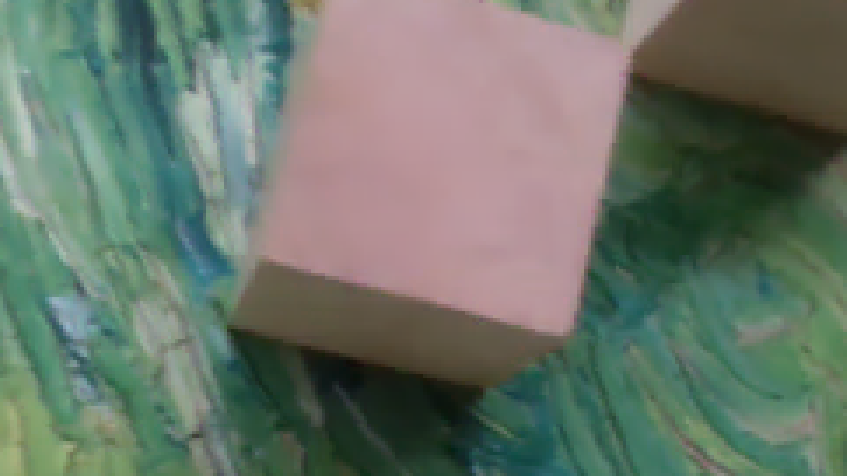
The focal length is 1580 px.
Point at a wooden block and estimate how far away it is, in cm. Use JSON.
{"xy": [453, 106], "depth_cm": 28.5}
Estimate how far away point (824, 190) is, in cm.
36.4
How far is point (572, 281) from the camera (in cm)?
28.5
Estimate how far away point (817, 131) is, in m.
0.366
